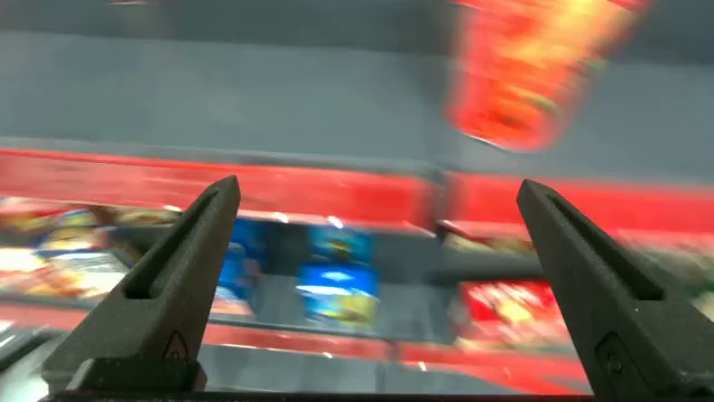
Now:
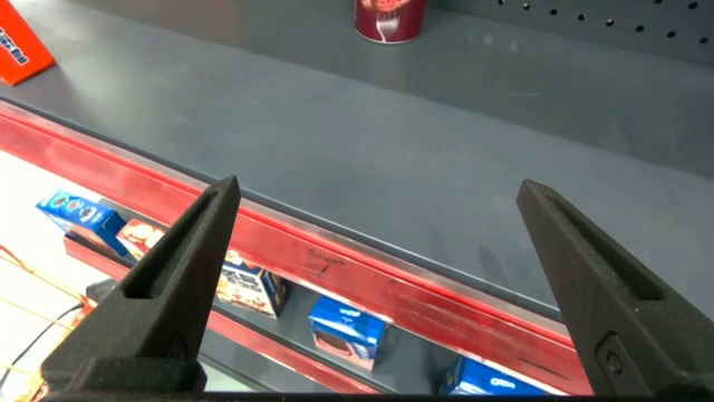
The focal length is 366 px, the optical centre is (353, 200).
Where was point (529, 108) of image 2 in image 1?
[267, 29]
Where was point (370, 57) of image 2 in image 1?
[127, 17]
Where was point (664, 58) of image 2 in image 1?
out of view
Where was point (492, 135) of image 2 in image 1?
[232, 54]
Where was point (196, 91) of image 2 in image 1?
out of view
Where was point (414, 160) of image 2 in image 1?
[159, 84]
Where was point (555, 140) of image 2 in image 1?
[285, 47]
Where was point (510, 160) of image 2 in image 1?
[245, 68]
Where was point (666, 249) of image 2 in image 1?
[362, 101]
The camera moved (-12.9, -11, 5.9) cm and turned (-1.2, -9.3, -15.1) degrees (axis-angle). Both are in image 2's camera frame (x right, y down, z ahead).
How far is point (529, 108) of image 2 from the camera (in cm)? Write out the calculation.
Match in image 1: (267, 29)
Lens distortion: small
Without the rotation = (267, 29) rotated by (1.2, 9.3, 15.1) degrees = (375, 13)
Disparity in x = 375 - 529 = -154 px
Pixels from centre = 375 - 353 = 22 px
Depth = (focal length * move right - pixels from centre * move ahead) / disparity = (366 * (-12.9) - 22 * 5.9) / (-154) = (-4721.4 - 129.8) / (-154) = -4851.2 / (-154) = 31.5 cm
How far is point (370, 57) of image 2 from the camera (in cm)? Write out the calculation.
Match in image 1: (127, 17)
Lens distortion: small
Without the rotation = (127, 17) rotated by (1.2, 9.3, 15.1) degrees = (251, -22)
Disparity in x = 251 - 370 = -119 px
Pixels from centre = 251 - 353 = -102 px
Depth = (focal length * move right - pixels from centre * move ahead) / disparity = (366 * (-12.9) - (-102) * 5.9) / (-119) = (-4721.4 - (-601.8)) / (-119) = -4119.6 / (-119) = 34.6 cm
